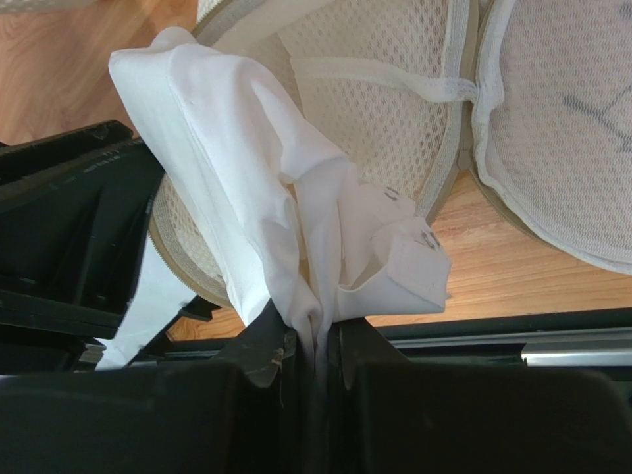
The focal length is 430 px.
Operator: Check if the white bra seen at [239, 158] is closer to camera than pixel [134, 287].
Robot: yes
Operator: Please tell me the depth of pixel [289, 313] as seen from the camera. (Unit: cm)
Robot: 9.8 centimetres
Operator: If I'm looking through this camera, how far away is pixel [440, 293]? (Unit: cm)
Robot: 10.4 centimetres
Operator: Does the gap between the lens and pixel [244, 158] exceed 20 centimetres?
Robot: no
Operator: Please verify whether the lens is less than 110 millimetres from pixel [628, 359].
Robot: no
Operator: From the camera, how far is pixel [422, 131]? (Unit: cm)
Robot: 19.0 centimetres
